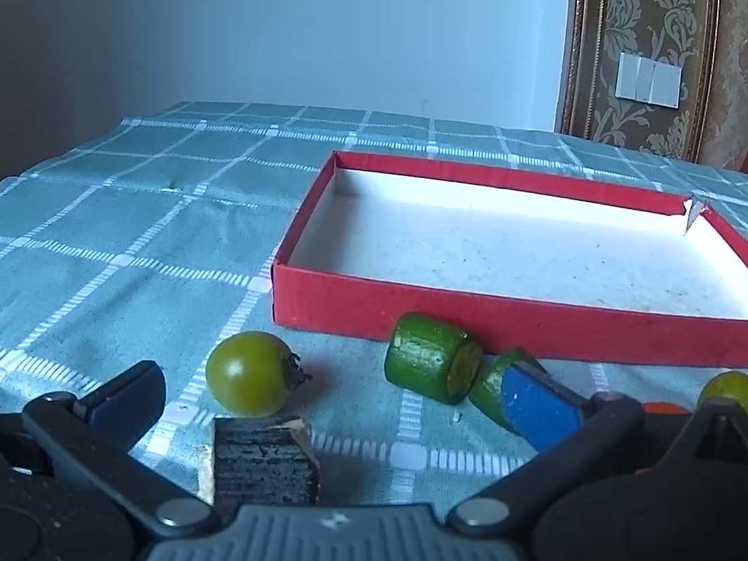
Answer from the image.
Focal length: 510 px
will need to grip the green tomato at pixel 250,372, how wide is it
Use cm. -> ~3 cm.
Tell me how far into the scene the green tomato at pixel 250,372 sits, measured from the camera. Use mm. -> ~177 mm.
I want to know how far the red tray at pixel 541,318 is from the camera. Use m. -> ~0.21 m.
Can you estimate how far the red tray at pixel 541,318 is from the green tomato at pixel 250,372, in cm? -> ~13 cm.
